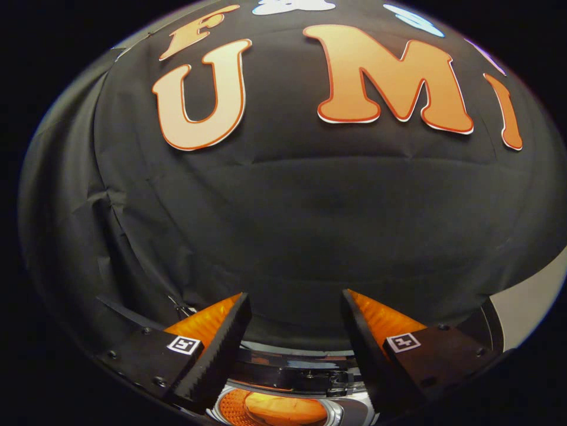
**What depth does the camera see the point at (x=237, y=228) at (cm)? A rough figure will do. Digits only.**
49

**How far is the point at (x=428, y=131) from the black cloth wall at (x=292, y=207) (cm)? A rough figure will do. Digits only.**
36

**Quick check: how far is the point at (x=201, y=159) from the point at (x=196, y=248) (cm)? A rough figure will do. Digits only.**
33

